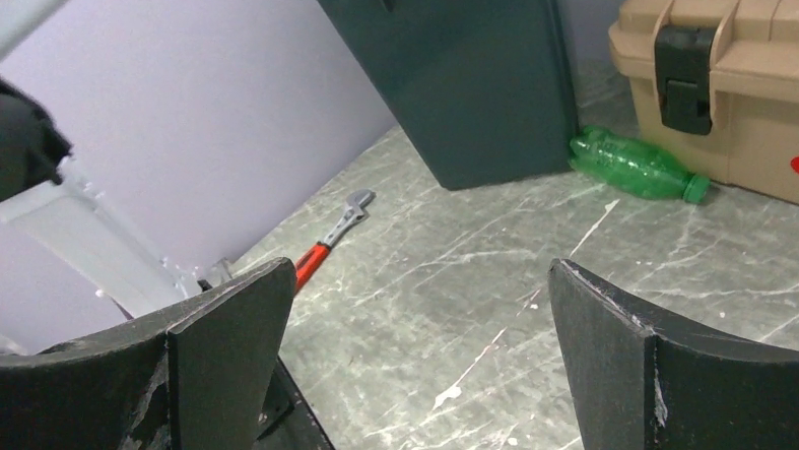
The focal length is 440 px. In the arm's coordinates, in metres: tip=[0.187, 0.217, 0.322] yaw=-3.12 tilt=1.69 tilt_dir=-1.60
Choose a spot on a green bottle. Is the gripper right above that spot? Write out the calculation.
Green bottle: pixel (631, 164)
Where the gripper would land: below the picture
Offset right in the picture ≈ 0.136 m
Offset up in the picture ≈ 0.323 m
Picture right, in the arm's axes = (cos(yaw), sin(yaw)) = (cos(-3.12), sin(-3.12)) = (-1.000, -0.022)
Picture up, in the arm's axes = (-sin(yaw), cos(yaw)) = (0.022, -1.000)
Move = offset right × picture right + offset up × picture up = 0.136 × (-1.000, -0.022) + 0.323 × (0.022, -1.000) = (-0.129, -0.326) m
Target = tip + move = (0.187, 0.217) + (-0.129, -0.326) = (0.058, -0.109) m
Length of the move = √((-0.129)² + (-0.326)²) = 0.351 m
Lined up (within 0.02 m)? 0.351 ≥ 0.02, so no
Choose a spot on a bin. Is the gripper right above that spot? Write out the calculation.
Bin: pixel (450, 31)
Where the gripper would land: below the picture
Offset right in the picture ≈ -0.009 m
Offset up in the picture ≈ 0.380 m
Picture right, in the arm's axes = (cos(yaw), sin(yaw)) = (cos(-3.12), sin(-3.12)) = (-1.000, -0.022)
Picture up, in the arm's axes = (-sin(yaw), cos(yaw)) = (0.022, -1.000)
Move = offset right × picture right + offset up × picture up = -0.009 × (-1.000, -0.022) + 0.380 × (0.022, -1.000) = (0.017, -0.380) m
Target = tip + move = (0.187, 0.217) + (0.017, -0.380) = (0.204, -0.163) m
Length of the move = √(0.017² + (-0.380)²) = 0.380 m
Lined up (within 0.02 m)? 0.380 ≥ 0.02, so no
